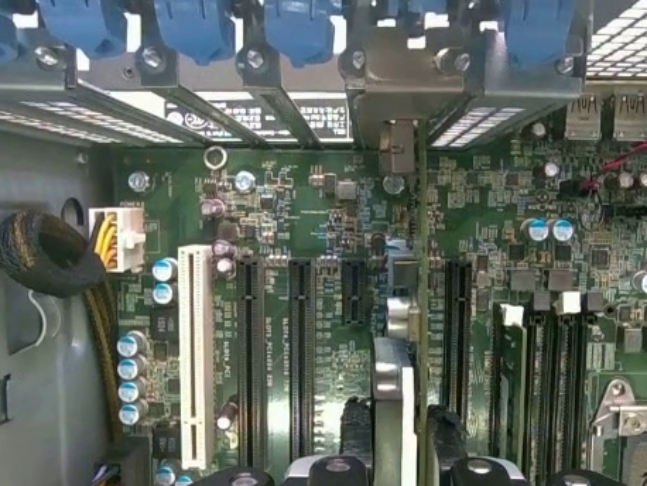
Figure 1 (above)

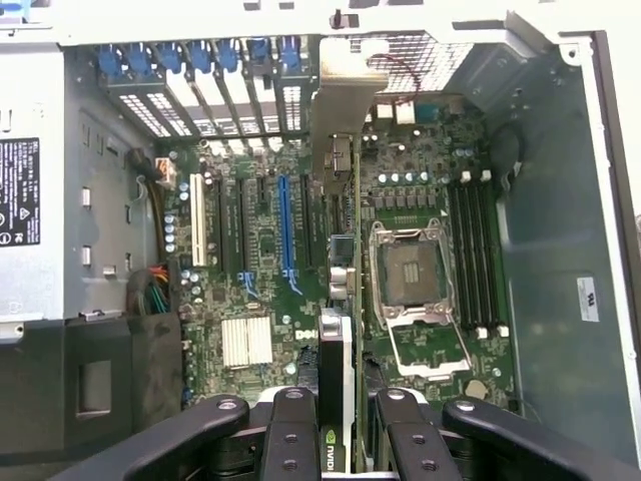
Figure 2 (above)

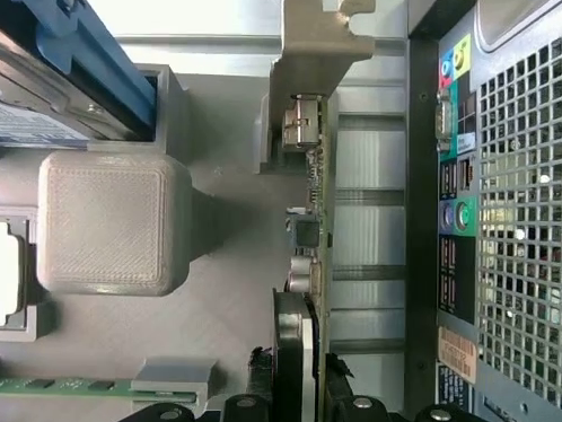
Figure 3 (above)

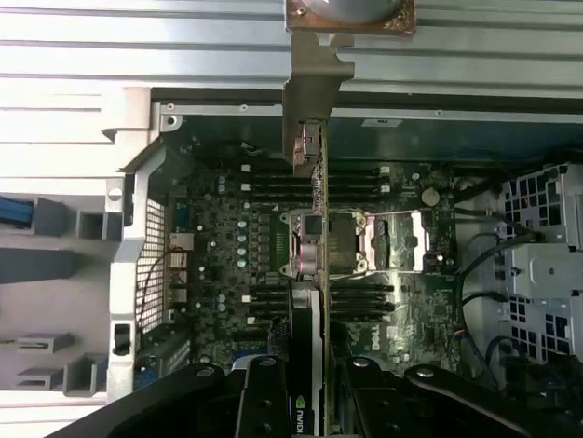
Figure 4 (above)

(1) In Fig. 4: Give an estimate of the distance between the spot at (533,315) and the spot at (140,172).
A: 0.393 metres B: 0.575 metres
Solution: A
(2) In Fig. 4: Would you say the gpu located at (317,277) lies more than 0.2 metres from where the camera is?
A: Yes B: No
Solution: B
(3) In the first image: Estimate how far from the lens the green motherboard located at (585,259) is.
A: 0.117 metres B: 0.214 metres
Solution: B
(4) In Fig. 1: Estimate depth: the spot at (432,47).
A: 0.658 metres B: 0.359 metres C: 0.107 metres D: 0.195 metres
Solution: C
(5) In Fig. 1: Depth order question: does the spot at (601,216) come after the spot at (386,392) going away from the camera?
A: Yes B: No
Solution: A
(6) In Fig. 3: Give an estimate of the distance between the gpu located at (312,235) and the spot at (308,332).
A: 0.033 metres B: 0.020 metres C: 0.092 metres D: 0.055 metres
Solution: A
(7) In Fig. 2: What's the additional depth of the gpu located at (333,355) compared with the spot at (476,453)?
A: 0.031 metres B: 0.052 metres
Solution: A
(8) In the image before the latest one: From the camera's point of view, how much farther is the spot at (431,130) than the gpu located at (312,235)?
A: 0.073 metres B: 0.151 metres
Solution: A
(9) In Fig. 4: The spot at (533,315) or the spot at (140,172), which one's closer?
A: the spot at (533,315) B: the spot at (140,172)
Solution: B
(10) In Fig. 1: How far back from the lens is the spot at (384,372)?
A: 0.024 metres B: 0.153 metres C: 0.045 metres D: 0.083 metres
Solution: B
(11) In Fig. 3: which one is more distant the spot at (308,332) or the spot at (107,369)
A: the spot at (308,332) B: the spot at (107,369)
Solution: B
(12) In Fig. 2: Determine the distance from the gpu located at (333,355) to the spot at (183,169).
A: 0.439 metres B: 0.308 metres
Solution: B
